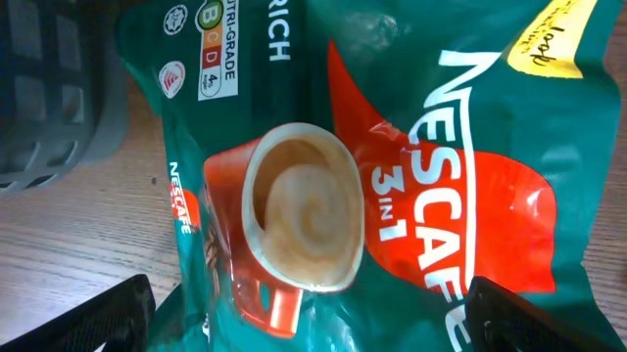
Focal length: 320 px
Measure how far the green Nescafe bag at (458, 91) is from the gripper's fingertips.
0.097 m
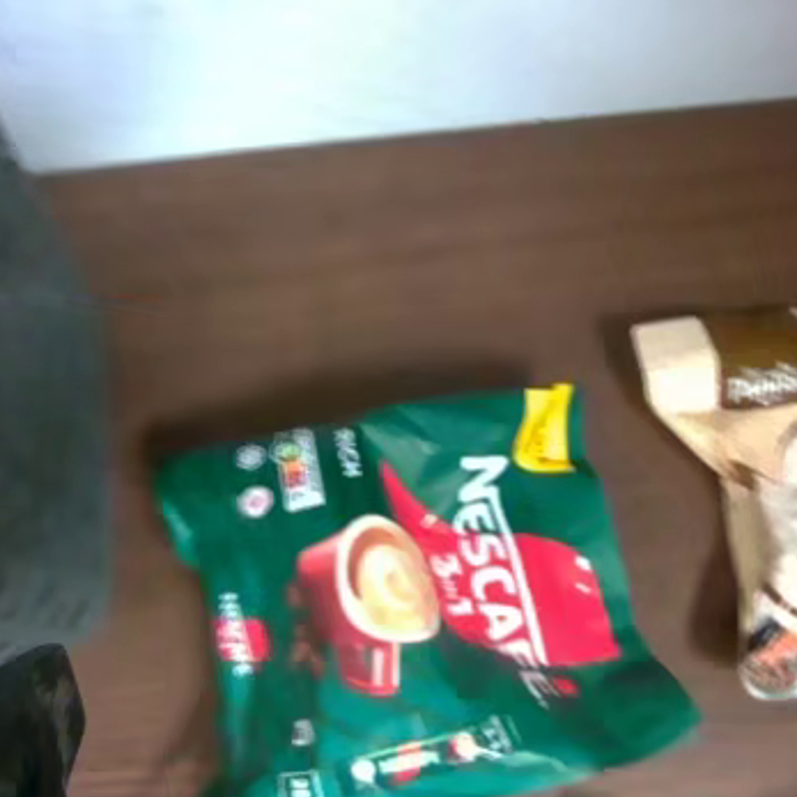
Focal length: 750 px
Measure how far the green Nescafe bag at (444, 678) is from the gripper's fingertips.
0.228 m
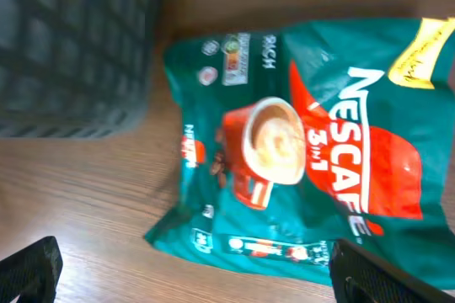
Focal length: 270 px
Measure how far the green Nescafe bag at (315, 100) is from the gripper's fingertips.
0.154 m
